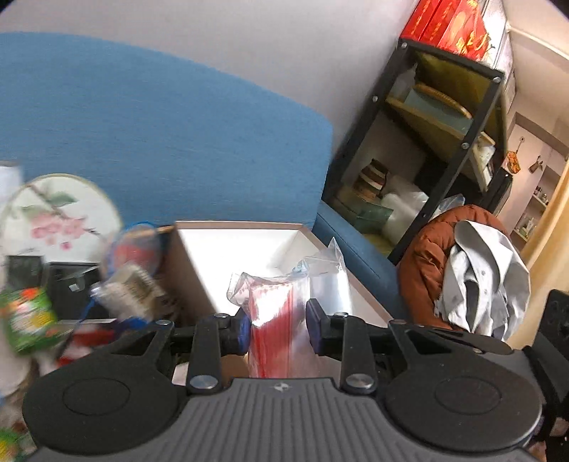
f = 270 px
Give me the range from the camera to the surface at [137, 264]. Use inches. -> About 13.4 inches
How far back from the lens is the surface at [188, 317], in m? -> About 0.306 metres
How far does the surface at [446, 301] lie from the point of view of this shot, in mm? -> About 374 millimetres
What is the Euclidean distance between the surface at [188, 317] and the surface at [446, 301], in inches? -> About 15.7 inches
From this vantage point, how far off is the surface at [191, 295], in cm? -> About 30.6 centimetres
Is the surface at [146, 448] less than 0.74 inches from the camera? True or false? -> False
